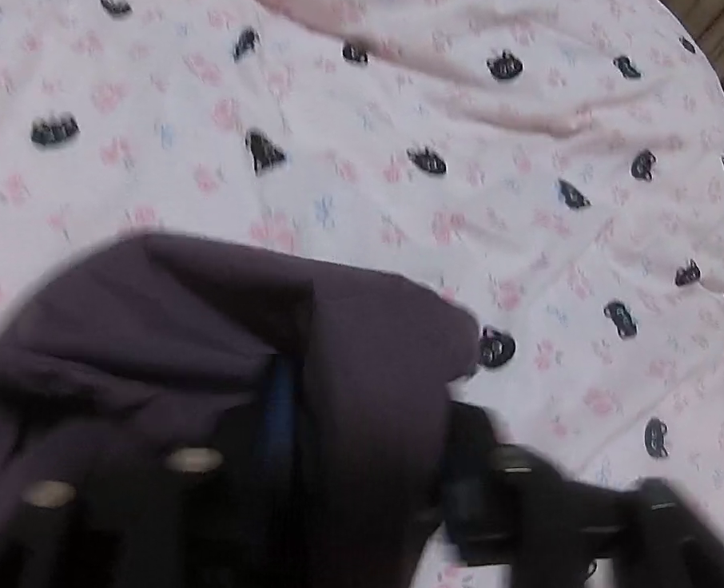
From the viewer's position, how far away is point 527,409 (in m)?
0.269

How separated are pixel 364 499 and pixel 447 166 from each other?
0.961 ft

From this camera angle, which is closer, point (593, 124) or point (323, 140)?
point (323, 140)

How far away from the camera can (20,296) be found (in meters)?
0.186

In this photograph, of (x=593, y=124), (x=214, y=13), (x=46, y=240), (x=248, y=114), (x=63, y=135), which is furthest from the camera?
(x=593, y=124)

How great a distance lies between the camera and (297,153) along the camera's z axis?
0.288 m

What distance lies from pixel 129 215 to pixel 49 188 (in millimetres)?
50

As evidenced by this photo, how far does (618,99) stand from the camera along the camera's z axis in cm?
40.2

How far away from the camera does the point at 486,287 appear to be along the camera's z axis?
30.5 centimetres

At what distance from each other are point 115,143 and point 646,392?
0.397m

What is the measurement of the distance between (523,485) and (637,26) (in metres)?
0.543

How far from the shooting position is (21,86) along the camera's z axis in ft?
0.801

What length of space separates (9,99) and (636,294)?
1.607ft

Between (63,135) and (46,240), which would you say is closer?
(46,240)

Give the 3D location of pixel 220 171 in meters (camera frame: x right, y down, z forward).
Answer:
(-0.081, -0.069, 0.266)

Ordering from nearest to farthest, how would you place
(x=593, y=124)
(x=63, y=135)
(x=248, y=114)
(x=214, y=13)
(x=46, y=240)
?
(x=46, y=240), (x=63, y=135), (x=248, y=114), (x=214, y=13), (x=593, y=124)

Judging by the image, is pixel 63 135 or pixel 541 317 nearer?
pixel 63 135

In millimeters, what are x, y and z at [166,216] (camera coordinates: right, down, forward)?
(-101, -39, 240)

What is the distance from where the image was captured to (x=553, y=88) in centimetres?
39.2

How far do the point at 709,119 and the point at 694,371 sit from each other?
0.931 ft

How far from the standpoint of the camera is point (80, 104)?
0.839 ft

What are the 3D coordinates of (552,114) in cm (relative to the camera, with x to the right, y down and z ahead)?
(17.0, -15.5, 39.2)

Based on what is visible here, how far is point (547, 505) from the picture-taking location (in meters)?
0.069
